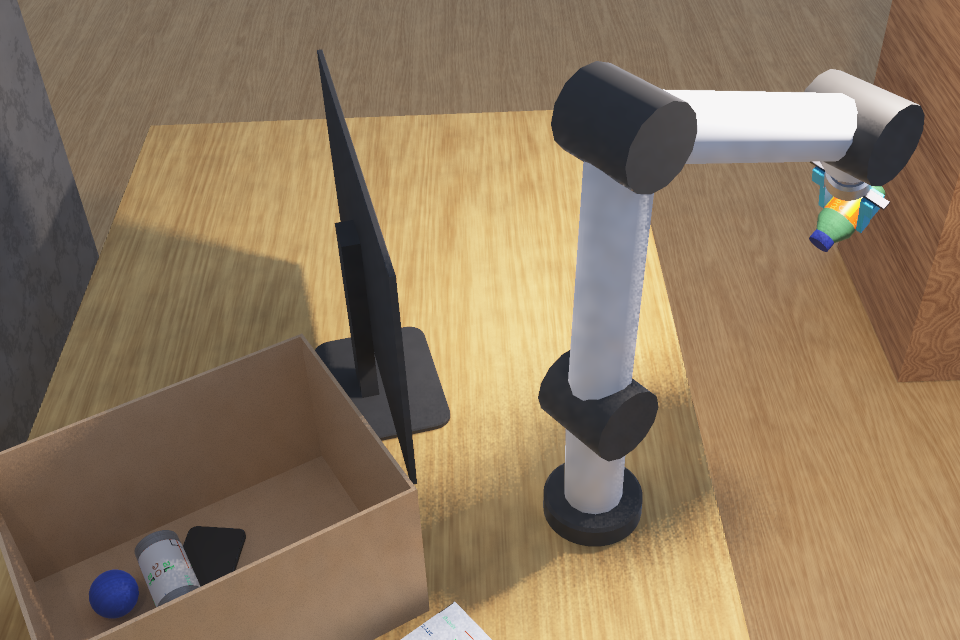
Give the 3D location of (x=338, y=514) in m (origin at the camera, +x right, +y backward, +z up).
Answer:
(-0.183, -1.439, -0.252)

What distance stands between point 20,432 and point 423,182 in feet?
2.794

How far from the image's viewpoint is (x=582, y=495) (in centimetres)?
136.8

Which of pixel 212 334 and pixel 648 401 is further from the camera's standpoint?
pixel 212 334

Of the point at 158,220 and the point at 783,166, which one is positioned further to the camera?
the point at 783,166

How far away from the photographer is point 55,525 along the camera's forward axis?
1339mm

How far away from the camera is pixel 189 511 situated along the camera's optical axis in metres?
1.445

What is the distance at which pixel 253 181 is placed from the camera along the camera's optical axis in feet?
6.712

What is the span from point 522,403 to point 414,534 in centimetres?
40.2

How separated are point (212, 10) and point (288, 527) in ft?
10.213

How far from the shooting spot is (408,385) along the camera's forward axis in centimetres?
160.7

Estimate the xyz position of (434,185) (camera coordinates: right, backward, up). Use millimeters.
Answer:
(-83, -2017, 245)

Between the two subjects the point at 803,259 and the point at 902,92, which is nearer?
the point at 902,92

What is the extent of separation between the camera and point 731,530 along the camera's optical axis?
7.243ft

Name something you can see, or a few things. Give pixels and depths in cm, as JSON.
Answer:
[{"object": "ball", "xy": [113, 594], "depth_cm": 129.5}]

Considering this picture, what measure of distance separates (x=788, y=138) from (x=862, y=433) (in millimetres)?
1427

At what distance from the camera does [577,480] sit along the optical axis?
4.453 feet

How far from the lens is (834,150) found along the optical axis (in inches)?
46.32
